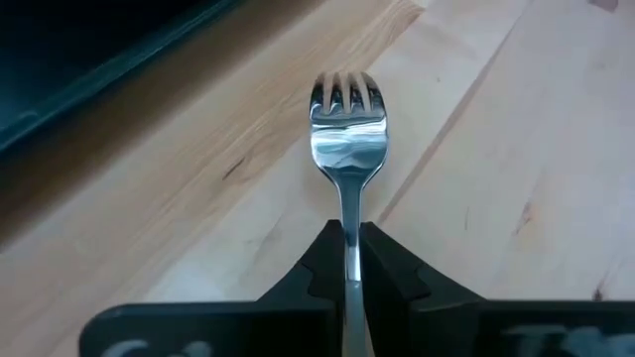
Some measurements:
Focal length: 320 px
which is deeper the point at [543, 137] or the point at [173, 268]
point at [543, 137]
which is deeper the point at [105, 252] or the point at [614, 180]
point at [614, 180]
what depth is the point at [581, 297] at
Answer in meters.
0.109
